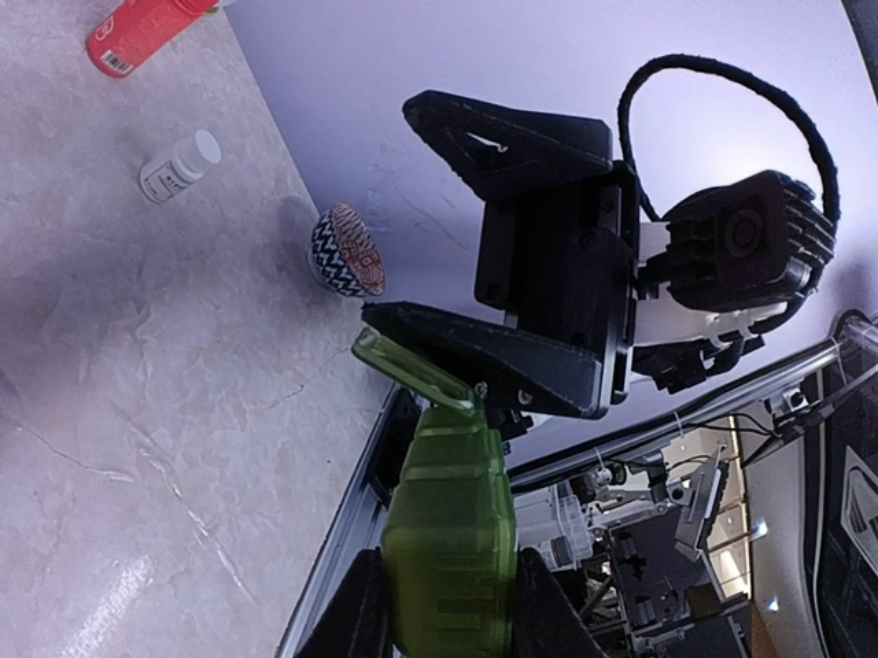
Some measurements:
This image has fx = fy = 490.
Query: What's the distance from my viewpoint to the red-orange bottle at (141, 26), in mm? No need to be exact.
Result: It's roughly 257 mm from the lens.
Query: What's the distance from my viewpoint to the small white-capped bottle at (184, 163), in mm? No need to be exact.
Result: It's roughly 290 mm from the lens.
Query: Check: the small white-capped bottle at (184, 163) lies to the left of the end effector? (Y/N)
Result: Y
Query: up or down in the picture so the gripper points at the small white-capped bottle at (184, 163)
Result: Head up to aim at the small white-capped bottle at (184, 163).
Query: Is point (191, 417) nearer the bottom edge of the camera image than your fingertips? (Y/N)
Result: N.
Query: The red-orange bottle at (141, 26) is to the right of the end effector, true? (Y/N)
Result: N
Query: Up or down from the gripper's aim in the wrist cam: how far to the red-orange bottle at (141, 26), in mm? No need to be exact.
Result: Target offset 172 mm up.
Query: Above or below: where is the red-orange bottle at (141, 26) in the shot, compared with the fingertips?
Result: In the shot, the red-orange bottle at (141, 26) is above the fingertips.
